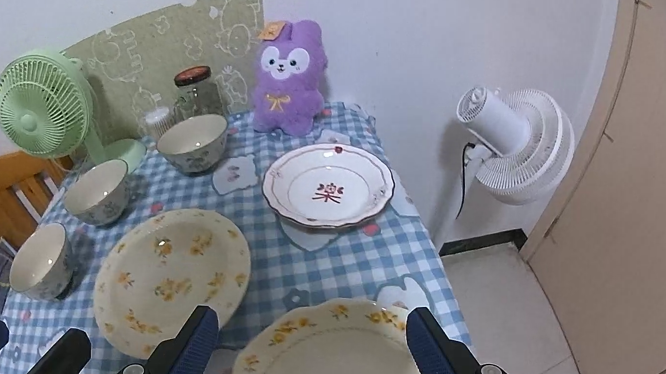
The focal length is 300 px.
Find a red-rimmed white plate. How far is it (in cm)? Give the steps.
Location: (325, 185)
Edge pixels: (263, 185), (394, 185)
Span in the image = 394 − 263 = 131 px
True span ≈ 17.7 cm
Distance from the camera = focal length × true span / span in the image = 300 × 17.7 / 131 = 40.5 cm
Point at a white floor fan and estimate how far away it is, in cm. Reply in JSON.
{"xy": [520, 158], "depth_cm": 51.2}
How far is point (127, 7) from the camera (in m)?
0.373
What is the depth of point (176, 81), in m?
0.457
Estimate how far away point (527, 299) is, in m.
1.028
